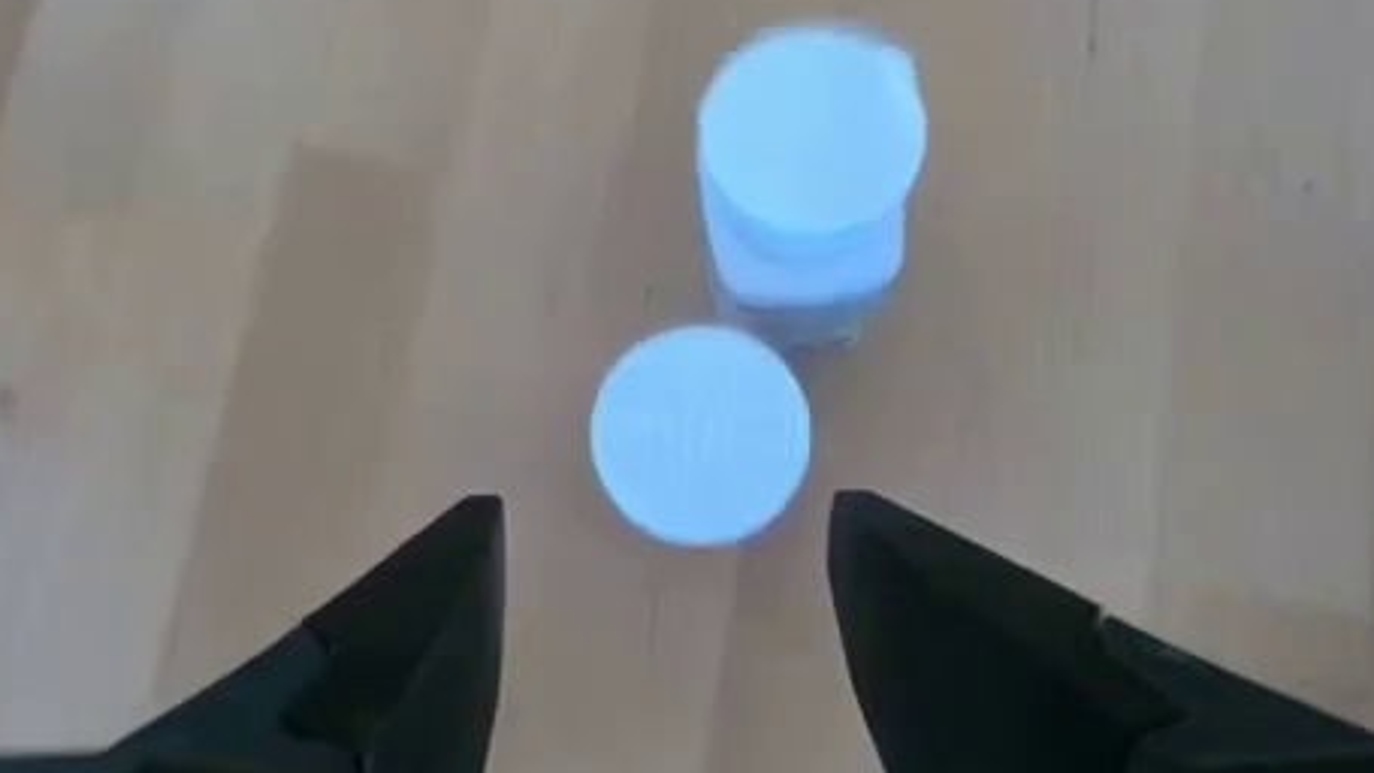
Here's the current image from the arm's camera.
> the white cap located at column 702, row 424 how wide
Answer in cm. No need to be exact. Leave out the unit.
4
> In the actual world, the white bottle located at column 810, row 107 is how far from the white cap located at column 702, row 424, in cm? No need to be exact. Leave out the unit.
6
